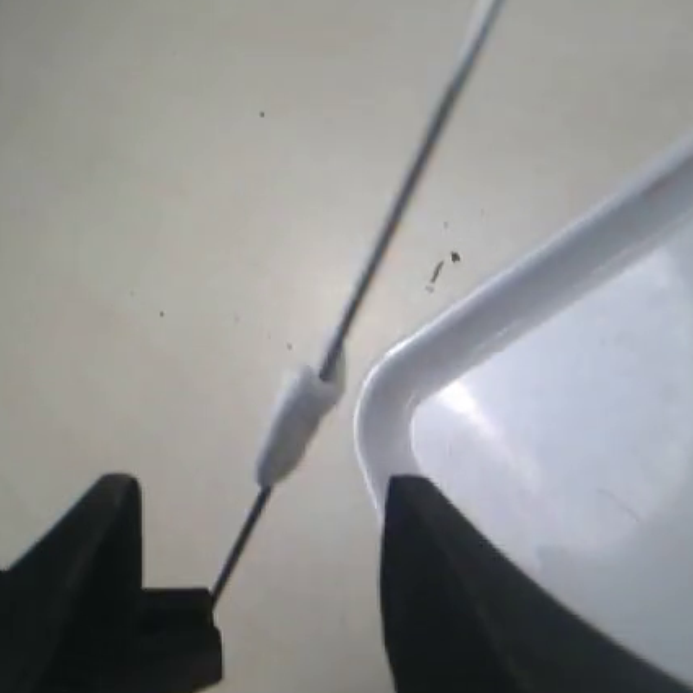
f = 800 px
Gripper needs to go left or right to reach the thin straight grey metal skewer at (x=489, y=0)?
right
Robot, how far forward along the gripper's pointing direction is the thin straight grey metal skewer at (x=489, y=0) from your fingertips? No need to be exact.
approx. 221 mm
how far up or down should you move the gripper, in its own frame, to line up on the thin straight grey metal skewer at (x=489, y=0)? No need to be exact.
up by 78 mm
